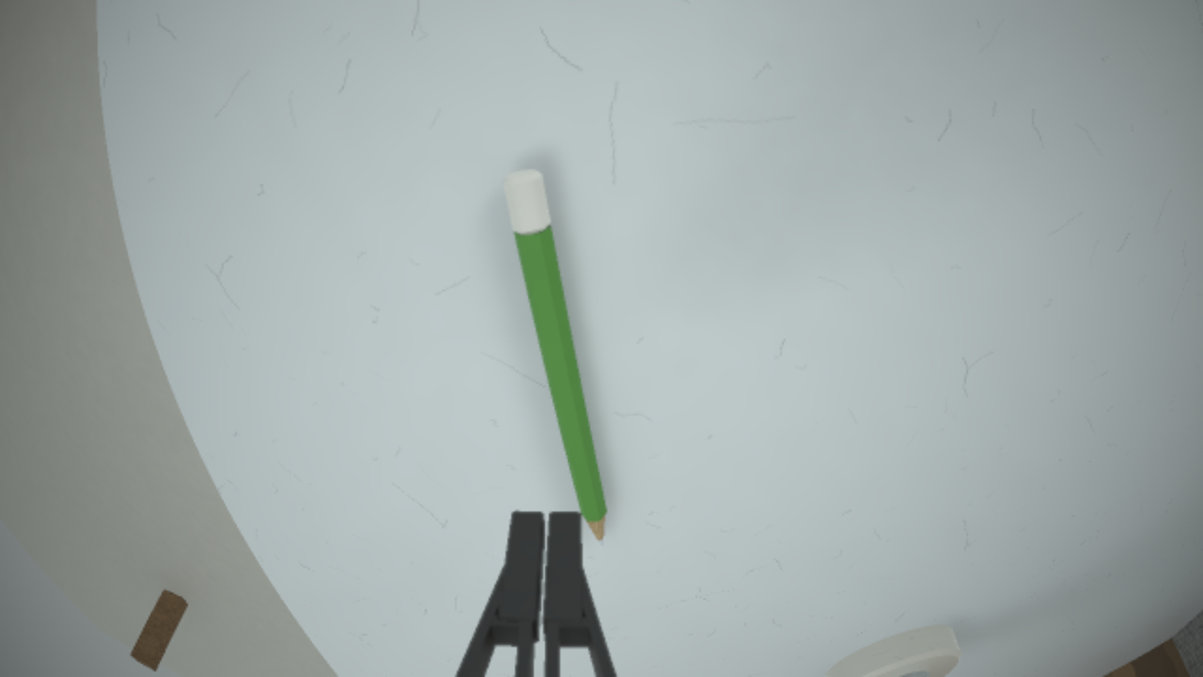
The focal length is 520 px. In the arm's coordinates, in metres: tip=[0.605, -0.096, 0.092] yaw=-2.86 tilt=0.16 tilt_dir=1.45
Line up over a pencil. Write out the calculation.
Pencil: pixel (555, 337)
Spot straight below the gripper: (566, 382)
Offset right in the image: about -0.003 m
Offset up in the image: about 0.012 m
Image right, in the arm's axes = (cos(yaw), sin(yaw)) = (cos(-2.86), sin(-2.86)) = (-0.961, -0.278)
Image up, in the arm's axes = (-sin(yaw), cos(yaw)) = (0.278, -0.961)
Move = offset right * image right + offset up * image up = -0.003 * (-0.961, -0.278) + 0.012 * (0.278, -0.961) = (0.006, -0.011) m
Goal = tip + move = (0.605, -0.096) + (0.006, -0.011) = (0.611, -0.107) m
Distance to move = sqrt(0.006^2 + (-0.011)^2) = 0.013 m
Lined up already (within 0.02 m)? 0.013 < 0.02, so yes
